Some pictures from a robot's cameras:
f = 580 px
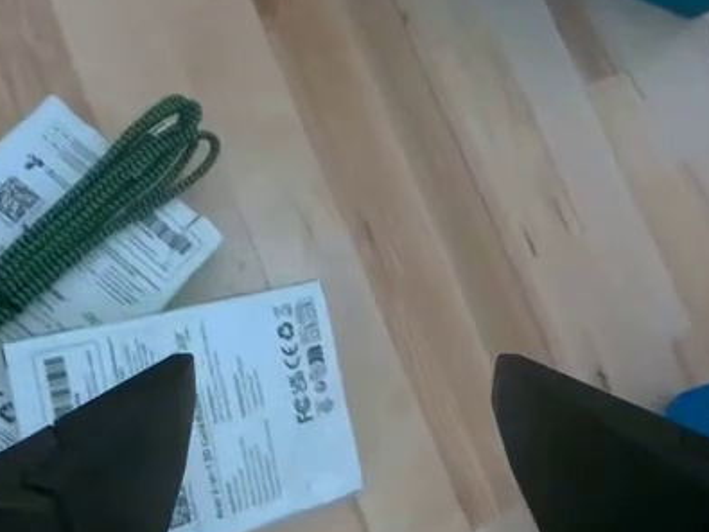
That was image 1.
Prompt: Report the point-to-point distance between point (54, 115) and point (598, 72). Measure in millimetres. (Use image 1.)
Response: Around 297 millimetres.

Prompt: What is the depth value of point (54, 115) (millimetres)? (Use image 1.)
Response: Around 205 millimetres.

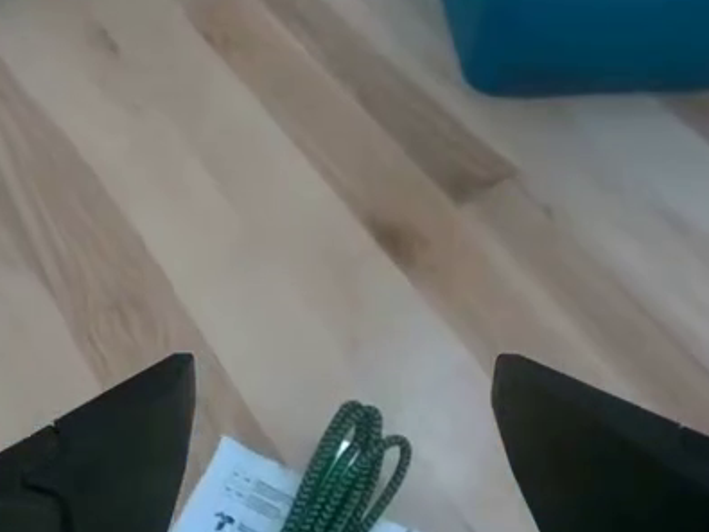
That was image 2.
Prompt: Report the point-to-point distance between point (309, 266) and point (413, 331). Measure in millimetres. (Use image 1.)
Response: Around 56 millimetres.

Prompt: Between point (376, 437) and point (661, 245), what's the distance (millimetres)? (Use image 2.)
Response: Around 171 millimetres.

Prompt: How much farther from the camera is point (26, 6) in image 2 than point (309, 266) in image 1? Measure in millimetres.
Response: 69 millimetres.

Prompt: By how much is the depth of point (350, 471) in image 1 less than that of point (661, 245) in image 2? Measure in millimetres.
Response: 58 millimetres.

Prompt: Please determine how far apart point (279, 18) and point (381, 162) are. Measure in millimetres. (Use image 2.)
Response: Around 115 millimetres.

